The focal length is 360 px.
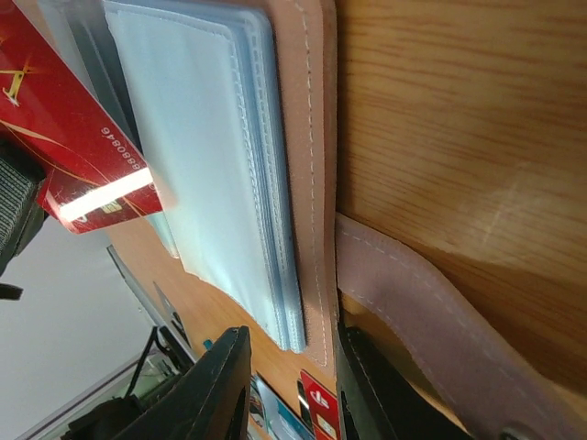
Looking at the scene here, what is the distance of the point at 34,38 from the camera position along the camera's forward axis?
9.2 cm

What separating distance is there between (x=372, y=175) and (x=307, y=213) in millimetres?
16

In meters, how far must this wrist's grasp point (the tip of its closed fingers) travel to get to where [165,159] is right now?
0.065

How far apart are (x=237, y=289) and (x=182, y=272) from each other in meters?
0.124

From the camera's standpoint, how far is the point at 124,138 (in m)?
0.109

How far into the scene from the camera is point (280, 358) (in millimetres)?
159

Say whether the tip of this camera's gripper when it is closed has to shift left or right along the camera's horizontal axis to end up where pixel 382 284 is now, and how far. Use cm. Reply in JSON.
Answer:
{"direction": "right", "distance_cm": 1.7}

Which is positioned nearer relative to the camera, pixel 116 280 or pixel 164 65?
pixel 164 65

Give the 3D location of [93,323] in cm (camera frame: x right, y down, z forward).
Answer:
(-37.7, 20.1, 68.1)

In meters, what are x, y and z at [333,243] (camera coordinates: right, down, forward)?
(0.009, 0.005, 0.074)

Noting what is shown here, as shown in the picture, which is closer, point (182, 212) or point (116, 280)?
point (182, 212)

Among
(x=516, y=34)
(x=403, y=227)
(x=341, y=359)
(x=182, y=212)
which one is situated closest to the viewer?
(x=516, y=34)

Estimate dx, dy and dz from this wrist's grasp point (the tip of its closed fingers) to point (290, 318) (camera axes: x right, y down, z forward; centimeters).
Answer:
(-0.1, -0.6, 0.4)

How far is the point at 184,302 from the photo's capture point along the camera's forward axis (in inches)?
11.27

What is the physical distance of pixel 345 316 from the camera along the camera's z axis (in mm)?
92

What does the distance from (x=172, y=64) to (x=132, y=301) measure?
0.739 metres

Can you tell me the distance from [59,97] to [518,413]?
0.126 meters

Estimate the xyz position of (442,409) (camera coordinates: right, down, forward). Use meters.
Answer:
(0.033, 0.041, 0.077)

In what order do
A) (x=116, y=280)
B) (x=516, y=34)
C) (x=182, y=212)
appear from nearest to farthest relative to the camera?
(x=516, y=34) → (x=182, y=212) → (x=116, y=280)

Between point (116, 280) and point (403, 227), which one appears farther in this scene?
point (116, 280)

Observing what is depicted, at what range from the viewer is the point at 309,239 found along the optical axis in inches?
3.00

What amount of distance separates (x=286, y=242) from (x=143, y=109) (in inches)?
2.34

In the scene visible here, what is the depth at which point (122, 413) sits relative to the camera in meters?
0.410

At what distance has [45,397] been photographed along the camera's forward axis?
2.204ft

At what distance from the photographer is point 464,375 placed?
5.9cm

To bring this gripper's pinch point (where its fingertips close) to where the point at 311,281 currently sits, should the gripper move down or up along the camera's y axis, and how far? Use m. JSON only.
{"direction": "up", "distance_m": 0.019}

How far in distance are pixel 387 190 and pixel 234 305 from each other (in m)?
0.130
